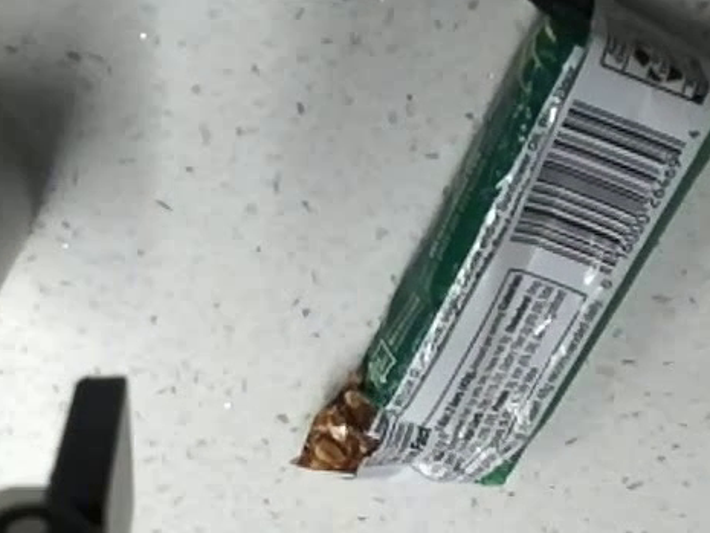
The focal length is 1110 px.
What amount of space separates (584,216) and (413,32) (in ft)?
0.176

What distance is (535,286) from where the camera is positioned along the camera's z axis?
0.815ft

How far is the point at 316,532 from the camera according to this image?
0.302 metres

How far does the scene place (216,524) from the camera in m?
0.299

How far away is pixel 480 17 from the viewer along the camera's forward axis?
9.66 inches

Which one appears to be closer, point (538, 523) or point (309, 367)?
point (309, 367)

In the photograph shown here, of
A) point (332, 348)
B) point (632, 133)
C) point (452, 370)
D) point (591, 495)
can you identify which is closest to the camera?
point (632, 133)

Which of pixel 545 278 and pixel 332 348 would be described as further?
pixel 332 348

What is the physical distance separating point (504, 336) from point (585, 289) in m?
0.020

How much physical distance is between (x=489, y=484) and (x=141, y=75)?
0.424ft

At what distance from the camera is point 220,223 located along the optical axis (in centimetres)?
26.2

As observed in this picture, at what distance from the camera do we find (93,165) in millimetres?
254

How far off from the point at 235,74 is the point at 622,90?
0.081 m

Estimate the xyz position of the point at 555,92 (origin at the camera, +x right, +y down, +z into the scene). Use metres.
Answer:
(0.039, -0.035, 0.231)

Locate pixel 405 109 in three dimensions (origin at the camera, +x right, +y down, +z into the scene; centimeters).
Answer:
(1.1, -3.5, 25.3)

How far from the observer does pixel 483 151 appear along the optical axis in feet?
0.793

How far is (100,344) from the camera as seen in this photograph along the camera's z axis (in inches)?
10.78

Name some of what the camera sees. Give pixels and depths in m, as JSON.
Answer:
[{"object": "green bar", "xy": [530, 257], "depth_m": 0.245}]
